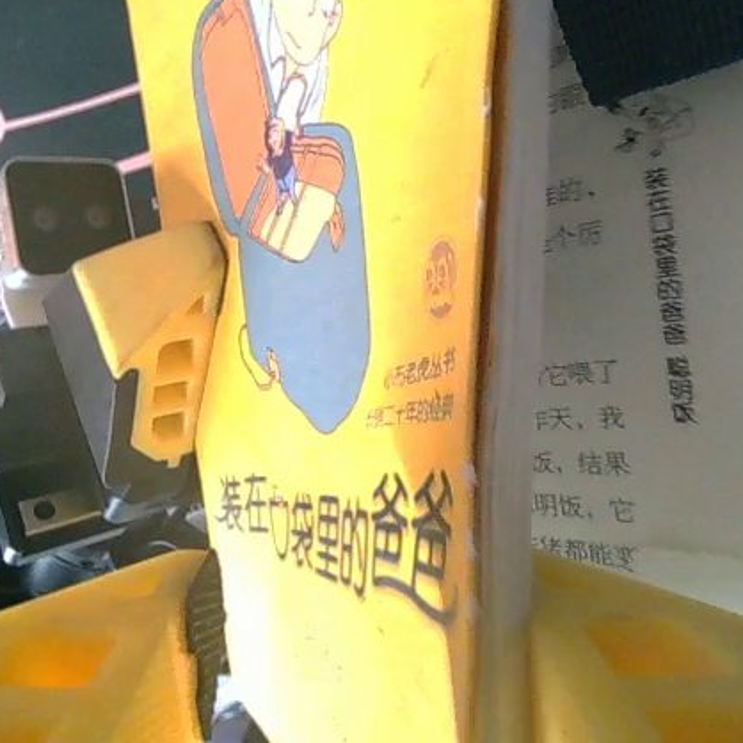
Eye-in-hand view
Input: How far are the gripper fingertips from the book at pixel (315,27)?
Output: Right now, the book at pixel (315,27) is 8.5 cm from the gripper tips.
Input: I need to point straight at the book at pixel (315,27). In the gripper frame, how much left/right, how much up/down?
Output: In the gripper's own frame, pointing the fingers straight at the book at pixel (315,27) calls for a shift of 0.5 cm to the left and 6.5 cm up.
